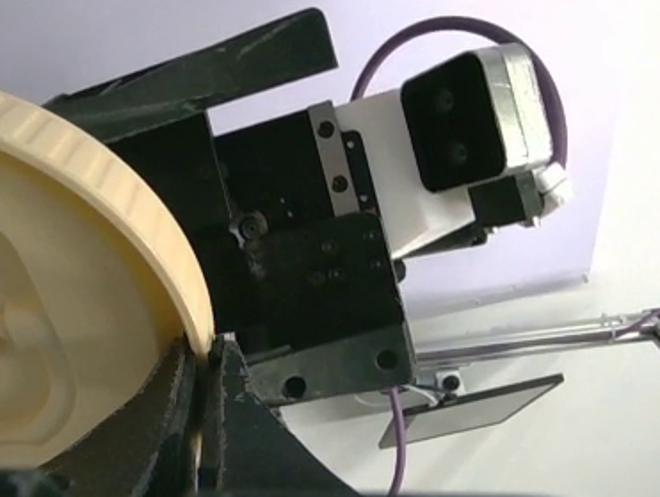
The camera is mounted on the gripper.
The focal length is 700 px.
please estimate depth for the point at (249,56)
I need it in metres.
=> It's 0.227 m away.
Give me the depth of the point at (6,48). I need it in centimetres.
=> 75.9 cm.
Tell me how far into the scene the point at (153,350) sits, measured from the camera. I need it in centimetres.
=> Around 14.5 cm.
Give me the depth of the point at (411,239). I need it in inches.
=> Its depth is about 10.2 in.
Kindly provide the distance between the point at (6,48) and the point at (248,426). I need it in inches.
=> approx 31.4 in
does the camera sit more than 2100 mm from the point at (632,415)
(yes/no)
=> No
